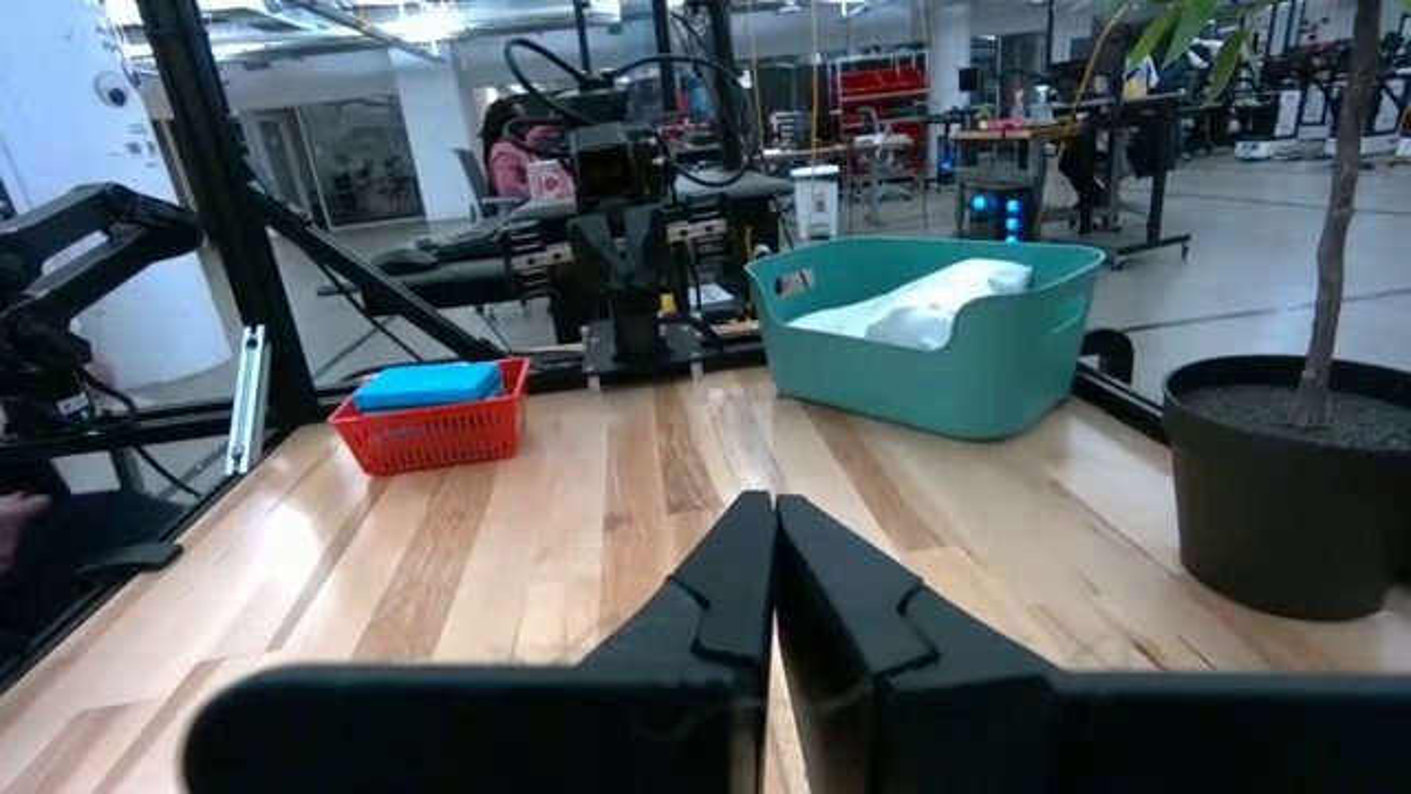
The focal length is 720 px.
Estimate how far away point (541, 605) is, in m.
0.41
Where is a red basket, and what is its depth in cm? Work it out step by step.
Pixel: (413, 440)
Edges: (349, 447), (523, 404)
Size in the image = sqrt((523 - 349)^2 + (447 - 404)^2) = 179 px
Real size: about 14.5 cm
Distance = focal length * real size / size in the image = 720 * 14.5 / 179 = 58.3 cm
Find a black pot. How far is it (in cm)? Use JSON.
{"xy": [1290, 503], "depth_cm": 31.5}
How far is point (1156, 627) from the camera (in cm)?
34.5
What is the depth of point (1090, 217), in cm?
475.0
